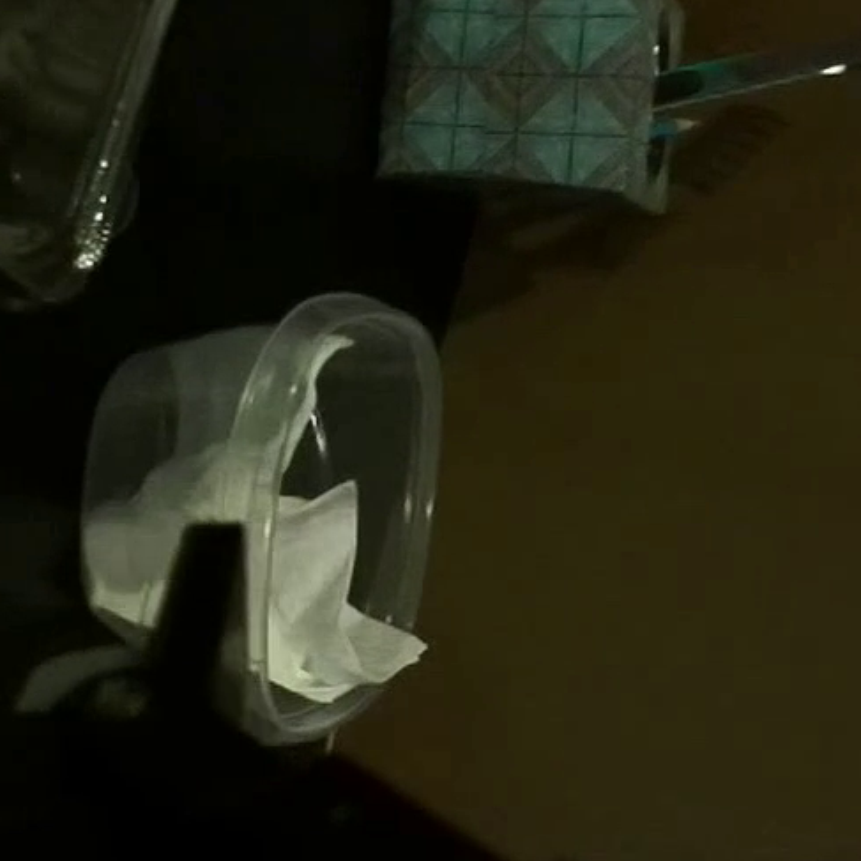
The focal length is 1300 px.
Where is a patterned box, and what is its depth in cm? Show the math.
Position in the image: (529, 38)
Endpoints: (391, 61), (651, 86)
Span in the image = √((651 - 391)² + (86 - 61)²) = 261 px
Physical span ≈ 12.8 cm
Depth = focal length × physical span / span in the image = 1300 × 12.8 / 261 = 63.8 cm
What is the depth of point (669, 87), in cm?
64.4
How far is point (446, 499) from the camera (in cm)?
76.9
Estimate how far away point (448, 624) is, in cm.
74.0
